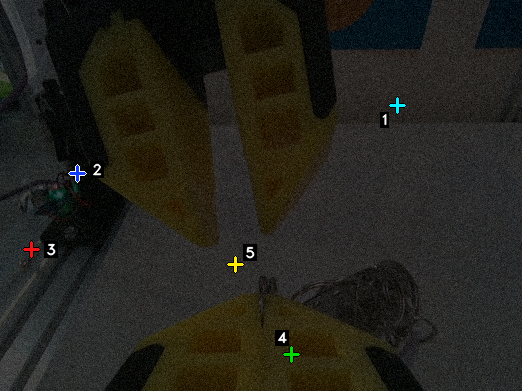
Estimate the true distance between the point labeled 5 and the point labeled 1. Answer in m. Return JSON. {"estimate_m": 0.554}
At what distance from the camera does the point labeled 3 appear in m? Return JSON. {"estimate_m": 0.350}
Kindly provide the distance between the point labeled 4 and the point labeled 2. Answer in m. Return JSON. {"estimate_m": 0.384}
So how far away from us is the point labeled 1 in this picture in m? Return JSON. {"estimate_m": 0.690}
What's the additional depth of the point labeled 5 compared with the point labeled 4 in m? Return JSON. {"estimate_m": 0.256}
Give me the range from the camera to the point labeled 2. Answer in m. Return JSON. {"estimate_m": 0.378}
